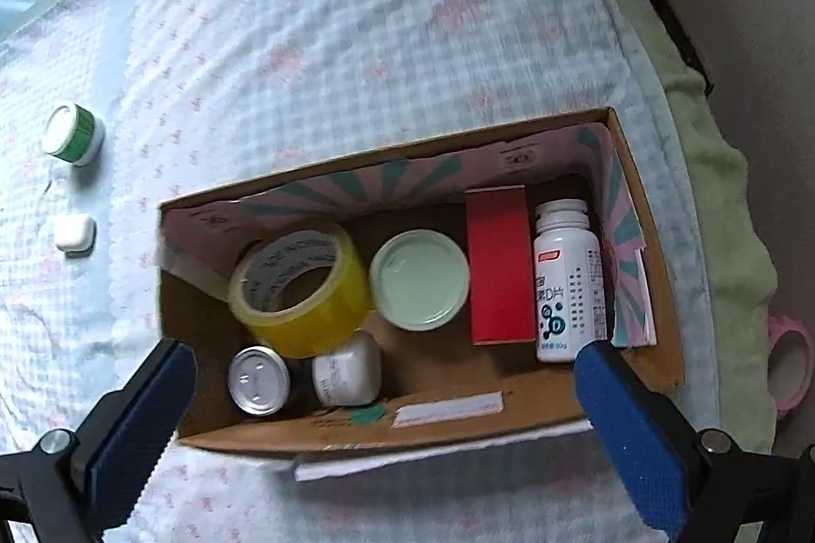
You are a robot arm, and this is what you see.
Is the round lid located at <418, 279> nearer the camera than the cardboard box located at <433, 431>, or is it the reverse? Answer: the cardboard box
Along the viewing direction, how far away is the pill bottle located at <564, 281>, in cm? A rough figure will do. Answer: 26 cm
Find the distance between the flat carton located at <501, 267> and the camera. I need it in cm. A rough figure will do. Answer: 28 cm
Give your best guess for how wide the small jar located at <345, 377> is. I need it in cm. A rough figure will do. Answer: 5 cm
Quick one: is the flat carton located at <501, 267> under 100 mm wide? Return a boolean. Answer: true
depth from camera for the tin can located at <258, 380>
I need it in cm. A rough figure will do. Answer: 30 cm
